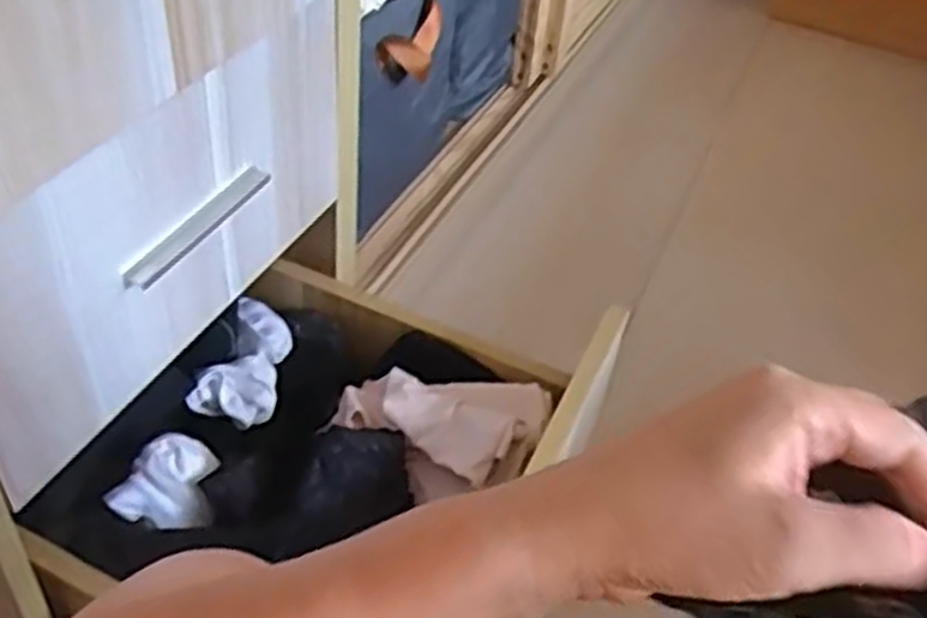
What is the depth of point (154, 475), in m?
0.619
